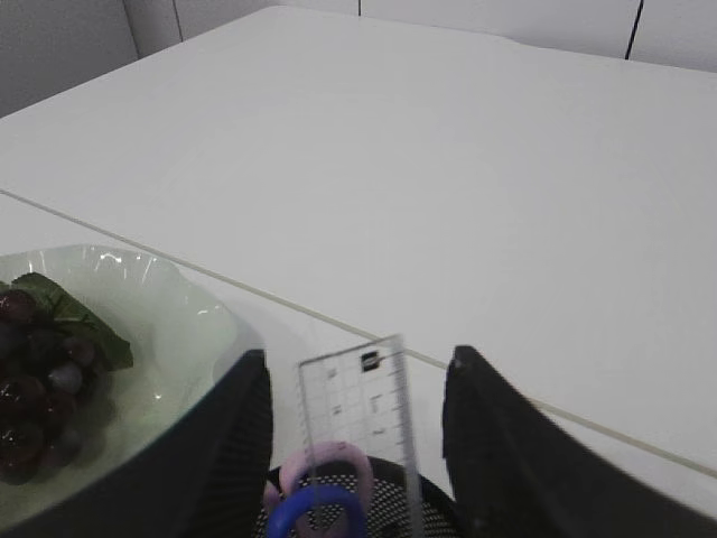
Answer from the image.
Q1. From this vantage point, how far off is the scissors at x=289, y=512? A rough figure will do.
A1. roughly 5 inches

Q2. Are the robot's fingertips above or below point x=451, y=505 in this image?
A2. above

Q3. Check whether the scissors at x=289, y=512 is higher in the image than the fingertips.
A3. no

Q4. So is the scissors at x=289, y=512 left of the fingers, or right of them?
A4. left

